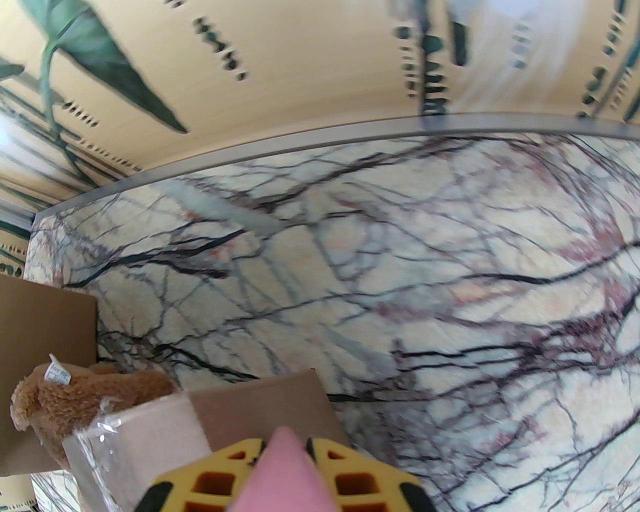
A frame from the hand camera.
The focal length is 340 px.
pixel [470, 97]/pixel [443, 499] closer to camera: Pixel [443, 499]
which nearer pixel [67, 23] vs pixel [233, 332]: Pixel [67, 23]
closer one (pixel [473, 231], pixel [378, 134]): Pixel [473, 231]
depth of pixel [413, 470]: 22 centimetres
